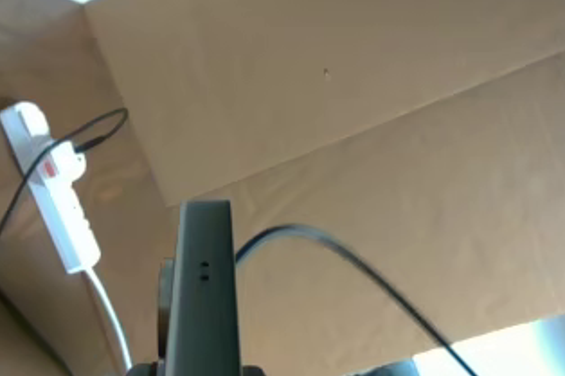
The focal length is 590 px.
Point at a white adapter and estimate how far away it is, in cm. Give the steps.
Location: (58, 171)
Edge pixels: (27, 103), (94, 264)
Size in pixels = √((94 − 27)² + (264 − 103)²) = 174 px
Actual size ≈ 20.7 cm
Distance from the camera = focal length × actual size / size in pixels = 590 × 20.7 / 174 = 70.2 cm
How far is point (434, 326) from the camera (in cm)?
100.9
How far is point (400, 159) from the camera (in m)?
0.99
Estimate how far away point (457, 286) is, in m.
0.99
